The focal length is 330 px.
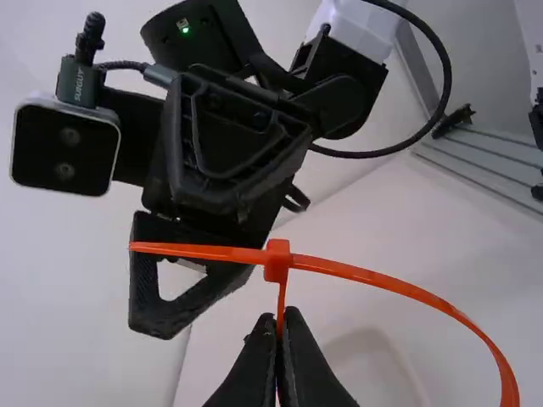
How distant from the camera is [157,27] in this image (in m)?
0.212

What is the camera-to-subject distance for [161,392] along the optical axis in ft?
1.981

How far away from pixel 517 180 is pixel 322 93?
460 millimetres

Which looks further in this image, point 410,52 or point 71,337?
point 410,52

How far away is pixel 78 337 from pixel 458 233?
63.8cm

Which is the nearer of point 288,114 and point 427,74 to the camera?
point 288,114

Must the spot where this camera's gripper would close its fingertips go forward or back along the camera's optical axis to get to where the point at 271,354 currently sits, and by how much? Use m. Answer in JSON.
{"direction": "back", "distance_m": 0.026}

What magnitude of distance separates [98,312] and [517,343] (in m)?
0.623

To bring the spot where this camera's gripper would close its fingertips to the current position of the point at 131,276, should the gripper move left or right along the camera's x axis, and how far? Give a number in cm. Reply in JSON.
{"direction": "left", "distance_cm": 5.4}

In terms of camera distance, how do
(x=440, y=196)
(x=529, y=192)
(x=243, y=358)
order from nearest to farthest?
(x=243, y=358), (x=529, y=192), (x=440, y=196)

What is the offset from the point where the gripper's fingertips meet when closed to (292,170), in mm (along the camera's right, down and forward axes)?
(5, -50, 51)

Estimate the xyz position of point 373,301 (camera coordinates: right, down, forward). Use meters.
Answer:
(0.152, 0.152, 0.530)

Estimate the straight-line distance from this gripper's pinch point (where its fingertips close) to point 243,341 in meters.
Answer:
0.587

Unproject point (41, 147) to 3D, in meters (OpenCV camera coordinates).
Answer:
(-0.111, -0.028, 0.153)

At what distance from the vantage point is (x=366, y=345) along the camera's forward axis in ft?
1.463

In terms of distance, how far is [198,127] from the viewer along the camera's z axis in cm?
13.1

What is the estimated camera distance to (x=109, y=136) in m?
0.162

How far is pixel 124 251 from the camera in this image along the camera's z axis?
737mm

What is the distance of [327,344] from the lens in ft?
1.499

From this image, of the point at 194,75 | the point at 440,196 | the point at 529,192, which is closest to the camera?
the point at 194,75

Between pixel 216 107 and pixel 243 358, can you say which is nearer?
pixel 243 358

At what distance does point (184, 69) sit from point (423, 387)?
409mm

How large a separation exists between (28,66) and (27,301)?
23.40 inches

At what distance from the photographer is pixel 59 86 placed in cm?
15.5

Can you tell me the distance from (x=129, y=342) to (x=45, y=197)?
0.316 metres

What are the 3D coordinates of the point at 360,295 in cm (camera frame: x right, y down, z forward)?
(13.7, 15.0, 55.8)

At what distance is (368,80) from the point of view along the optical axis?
246 mm
